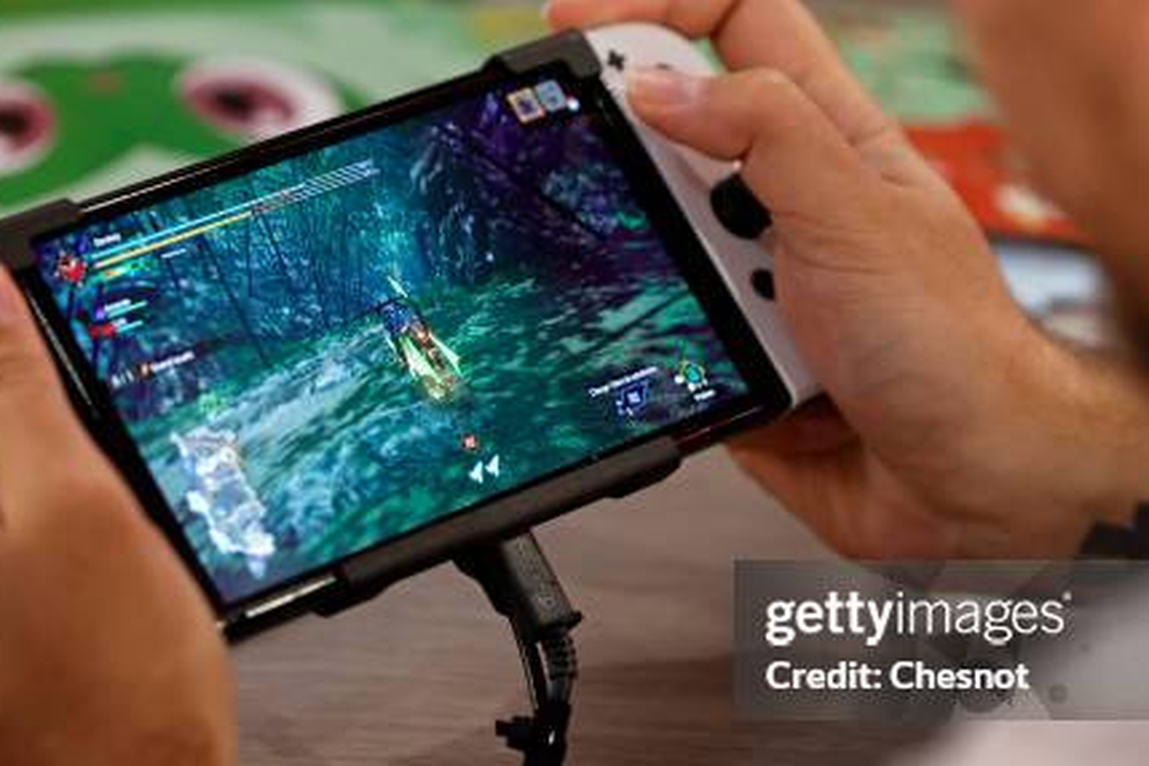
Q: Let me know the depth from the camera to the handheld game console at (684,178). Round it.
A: approx. 0.71 m
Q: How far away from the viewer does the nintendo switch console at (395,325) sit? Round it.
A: approx. 0.67 m
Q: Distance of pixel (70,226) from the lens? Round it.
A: approx. 0.65 m
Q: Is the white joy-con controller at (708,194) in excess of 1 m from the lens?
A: no
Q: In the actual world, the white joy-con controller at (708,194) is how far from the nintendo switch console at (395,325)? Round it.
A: approx. 0.09 m
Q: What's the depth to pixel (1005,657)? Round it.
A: approx. 0.71 m
